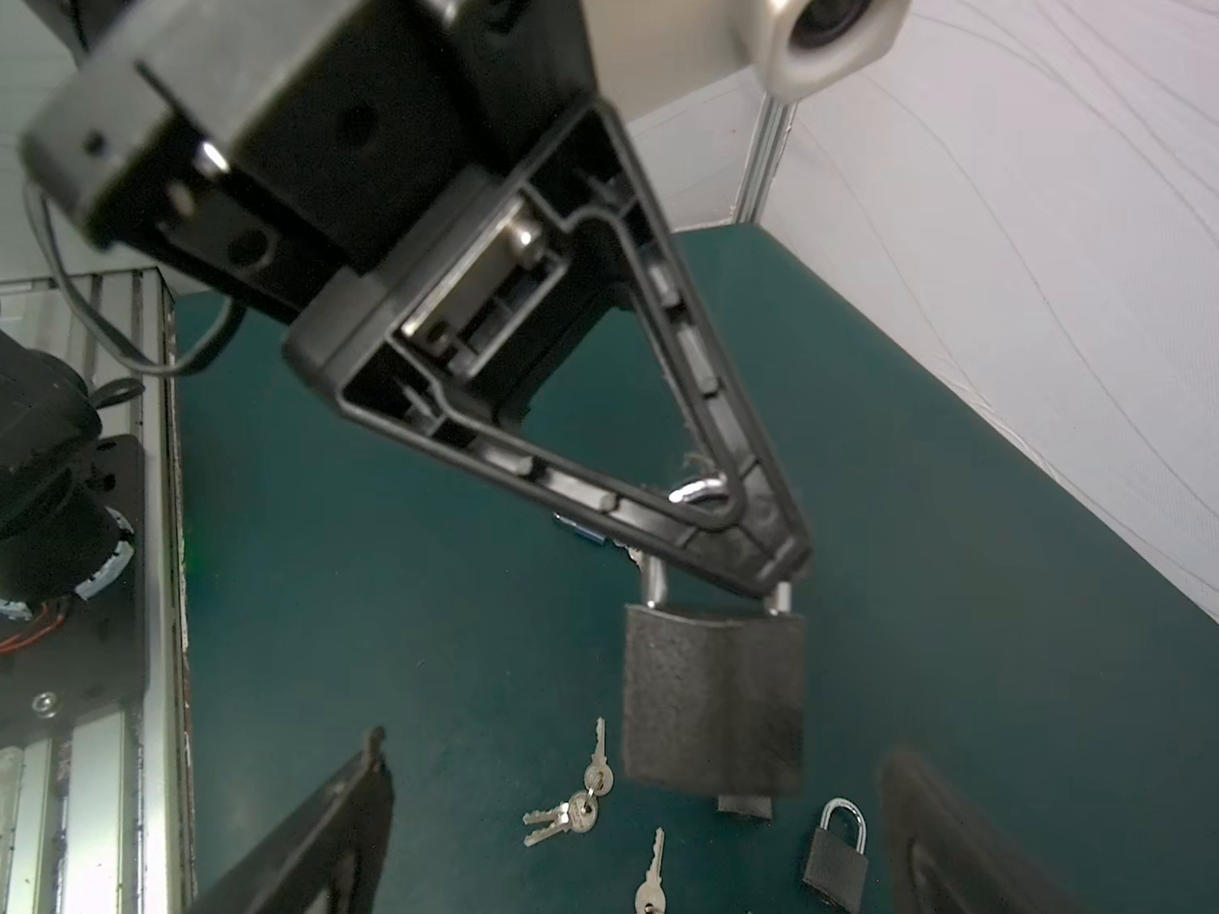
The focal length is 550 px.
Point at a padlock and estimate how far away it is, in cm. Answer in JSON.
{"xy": [838, 865], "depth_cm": 29.6}
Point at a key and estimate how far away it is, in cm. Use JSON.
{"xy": [601, 777], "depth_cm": 31.2}
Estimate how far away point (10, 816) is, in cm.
26.1
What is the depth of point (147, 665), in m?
0.311
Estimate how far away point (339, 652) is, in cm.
33.3
